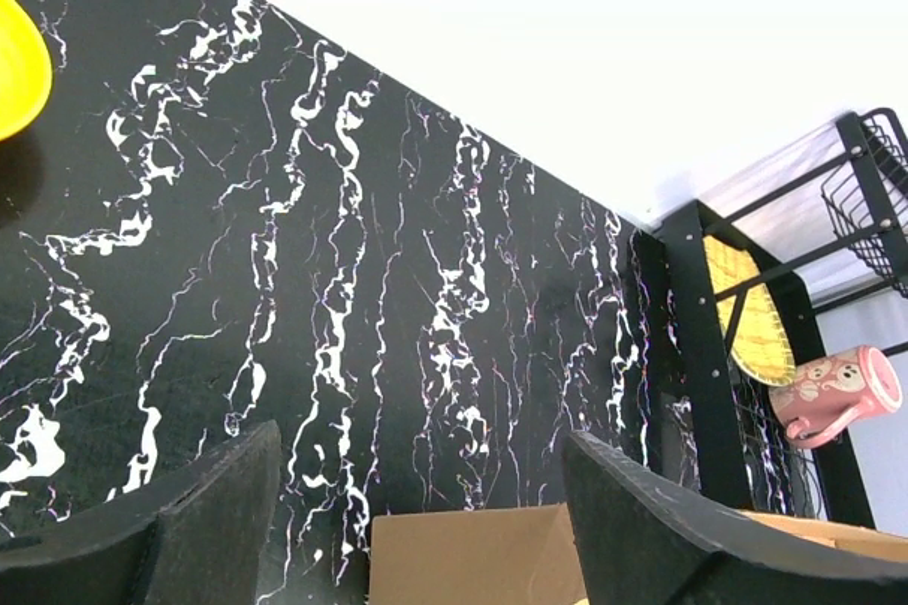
Is the paper box at x=494, y=572 to your left, gripper-wise? -> Nope.
Along the approach axis only, how far from the fingertips to the paper box at x=494, y=572? -> The fingertips would draw level with the paper box at x=494, y=572 after a forward move of 28 millimetres.
